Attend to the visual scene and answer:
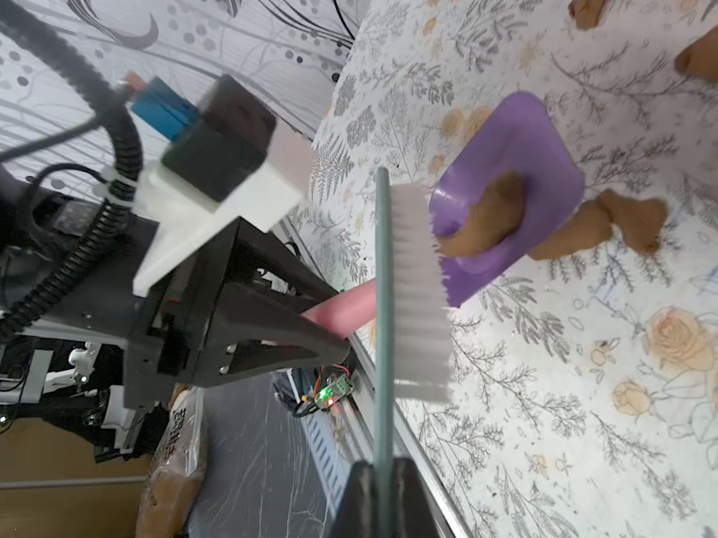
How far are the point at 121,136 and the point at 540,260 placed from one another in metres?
0.26

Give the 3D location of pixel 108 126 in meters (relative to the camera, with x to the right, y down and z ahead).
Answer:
(-0.090, -0.049, 0.157)

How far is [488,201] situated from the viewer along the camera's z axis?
17.9 centimetres

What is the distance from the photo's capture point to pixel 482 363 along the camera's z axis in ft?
1.04

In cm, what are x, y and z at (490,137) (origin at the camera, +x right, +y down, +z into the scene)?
(5.9, -5.4, 18.0)

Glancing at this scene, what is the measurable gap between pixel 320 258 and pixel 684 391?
1.400 feet

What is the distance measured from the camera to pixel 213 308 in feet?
0.64

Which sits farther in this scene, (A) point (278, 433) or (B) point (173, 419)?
(B) point (173, 419)

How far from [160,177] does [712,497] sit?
0.894ft

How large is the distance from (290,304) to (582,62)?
262mm

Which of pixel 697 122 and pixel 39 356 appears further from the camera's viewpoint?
pixel 39 356

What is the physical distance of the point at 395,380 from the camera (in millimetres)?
105

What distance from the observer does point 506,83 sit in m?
0.35

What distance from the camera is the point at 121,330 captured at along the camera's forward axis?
0.21 m

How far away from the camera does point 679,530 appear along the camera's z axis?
20.2cm

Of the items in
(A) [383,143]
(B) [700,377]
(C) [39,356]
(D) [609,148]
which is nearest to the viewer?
(B) [700,377]

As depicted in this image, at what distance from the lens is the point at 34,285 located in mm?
193

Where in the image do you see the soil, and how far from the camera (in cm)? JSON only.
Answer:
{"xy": [487, 219], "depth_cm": 18.0}
